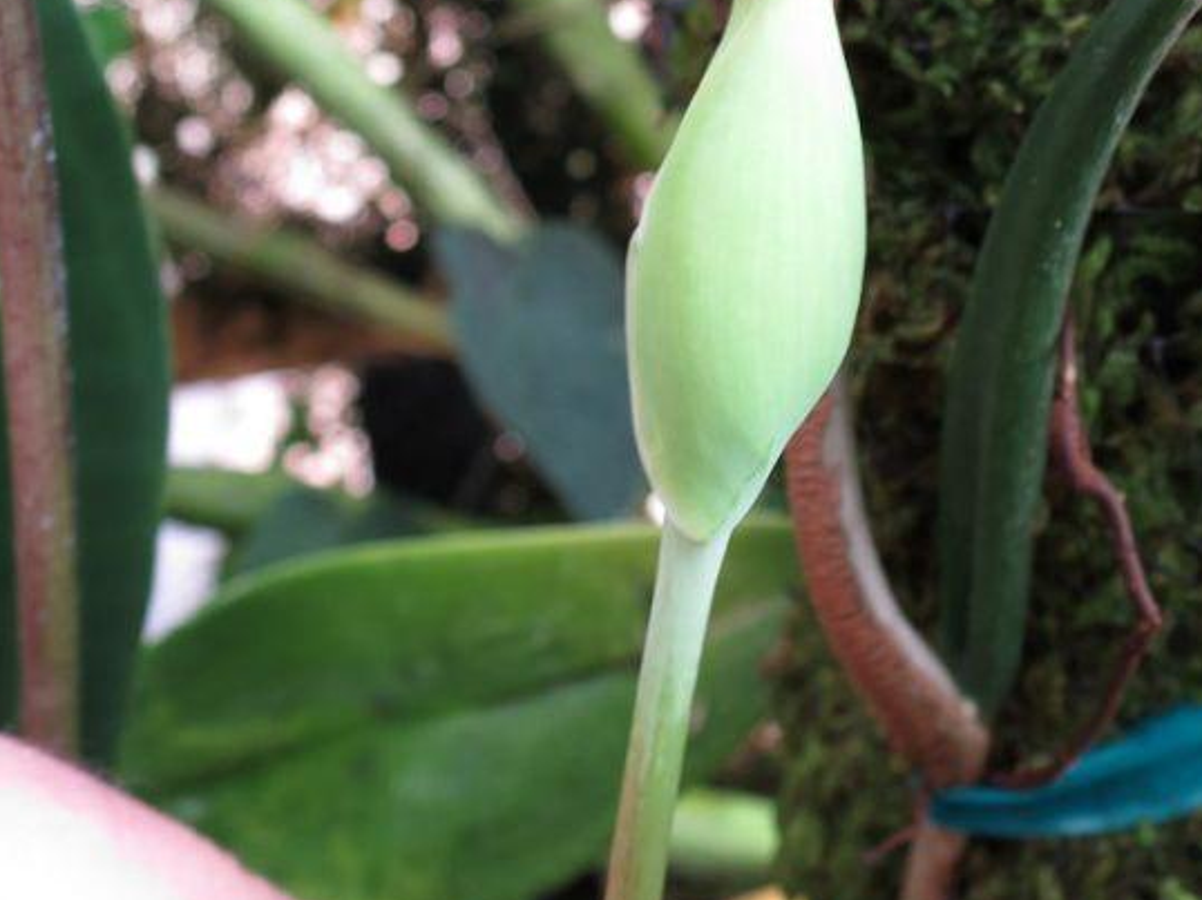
<question>what's the real distance the reddish stem at x=1127, y=559 to the plant stem at x=1057, y=240</question>
<answer>3.0 cm</answer>
<question>Roughly how far is the point at x=573, y=606 from the point at x=1010, y=280 in the actual scene?</question>
<answer>12.0 cm</answer>
<question>Roughly how far is the point at x=1093, y=85 from the point at x=472, y=659 in the actual scene?</question>
<answer>14.6 cm</answer>
